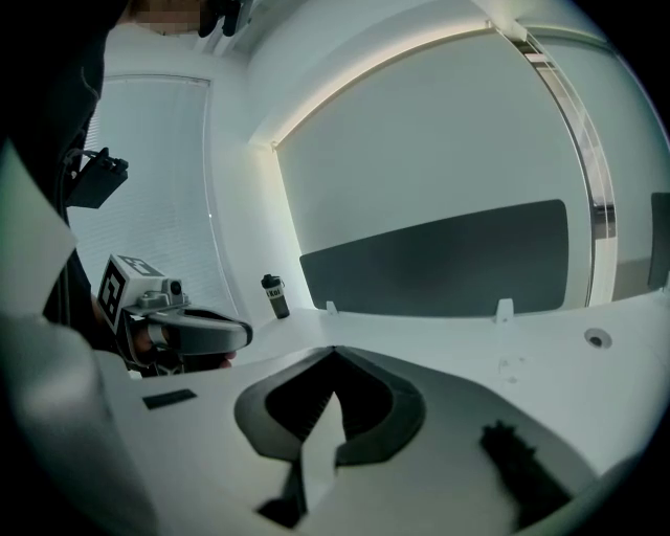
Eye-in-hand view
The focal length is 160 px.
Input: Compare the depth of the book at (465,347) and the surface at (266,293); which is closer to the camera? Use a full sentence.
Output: There isn't a book in this view.
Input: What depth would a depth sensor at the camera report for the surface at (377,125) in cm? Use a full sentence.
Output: The range from the camera to the surface at (377,125) is 44.8 centimeters.
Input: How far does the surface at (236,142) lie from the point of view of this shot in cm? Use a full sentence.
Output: The distance between the camera and the surface at (236,142) comes out to 65.8 centimeters.
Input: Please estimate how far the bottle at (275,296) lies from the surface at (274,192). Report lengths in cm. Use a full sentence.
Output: A straight line from the bottle at (275,296) to the surface at (274,192) would be 59.5 centimeters long.
